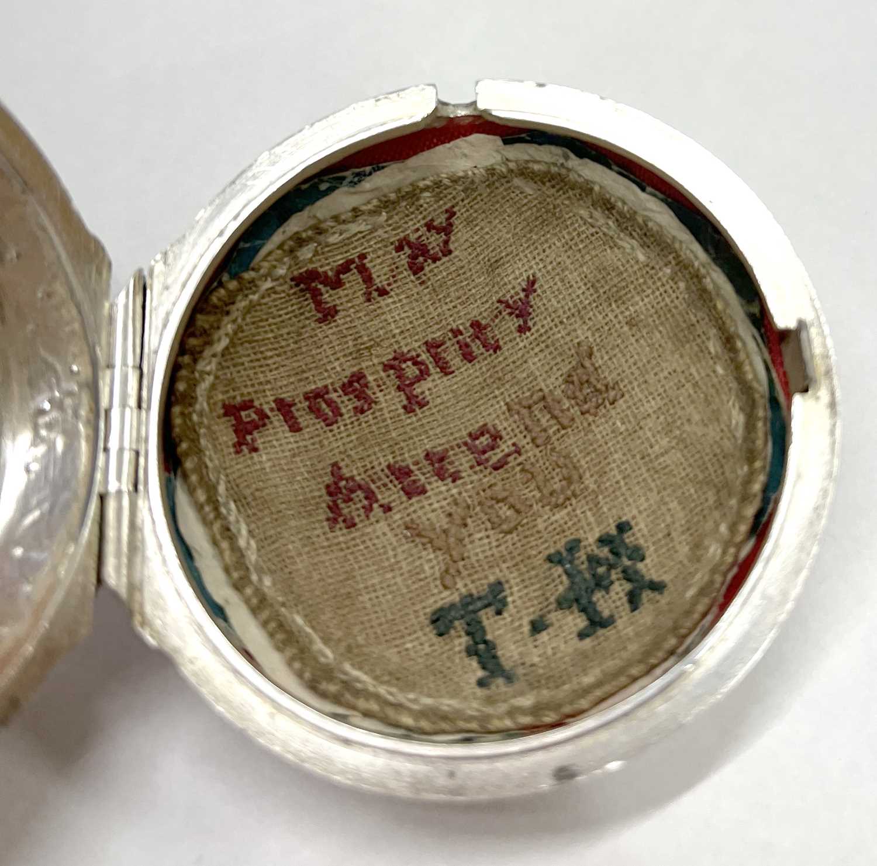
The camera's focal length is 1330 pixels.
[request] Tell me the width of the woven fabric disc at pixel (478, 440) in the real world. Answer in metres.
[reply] About 0.039 metres
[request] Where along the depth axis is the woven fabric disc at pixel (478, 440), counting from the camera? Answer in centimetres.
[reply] About 9.2 centimetres
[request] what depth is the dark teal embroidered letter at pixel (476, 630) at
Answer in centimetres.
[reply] About 8.7 centimetres
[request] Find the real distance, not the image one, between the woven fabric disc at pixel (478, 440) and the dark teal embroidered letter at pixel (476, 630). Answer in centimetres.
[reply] About 1.3 centimetres
